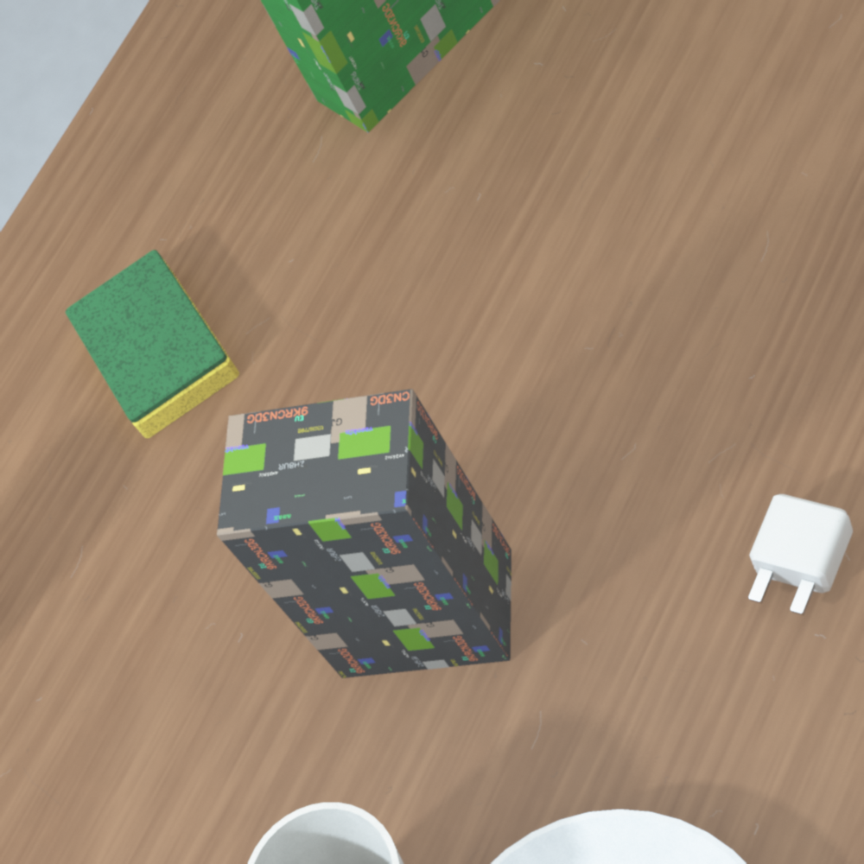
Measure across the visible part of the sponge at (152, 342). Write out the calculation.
Physical span ~ 6.8 cm
Endpoints: (102, 375), (198, 312)
Apparent span = sqrt((198 - 102)**2 + (375 - 312)**2) = 115 px
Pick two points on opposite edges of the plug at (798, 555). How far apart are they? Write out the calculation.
Physical span ~ 4.2 cm
Endpoints: (756, 539), (837, 571)
Apparent span = sqrt((837 - 756)**2 + (571 - 539)**2) = 87 px
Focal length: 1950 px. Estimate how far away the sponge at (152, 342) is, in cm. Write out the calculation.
Distance from the camera = focal length * physical span / apparent span = 1950 * 6.8 / 115 = 115.3 cm
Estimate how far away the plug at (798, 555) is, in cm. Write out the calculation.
Distance from the camera = focal length * physical span / apparent span = 1950 * 4.2 / 87 = 94.1 cm
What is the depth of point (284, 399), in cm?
114.3
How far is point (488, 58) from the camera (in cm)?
122.9
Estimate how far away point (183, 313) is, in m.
1.168
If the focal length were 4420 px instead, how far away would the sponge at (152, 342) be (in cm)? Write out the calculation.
Distance from the camera = focal length * physical span / apparent span = 4420 * 6.8 / 115 = 261.4 cm
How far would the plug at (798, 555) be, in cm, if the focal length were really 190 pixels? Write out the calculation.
Distance from the camera = focal length * physical span / apparent span = 190 * 4.2 / 87 = 9.2 cm
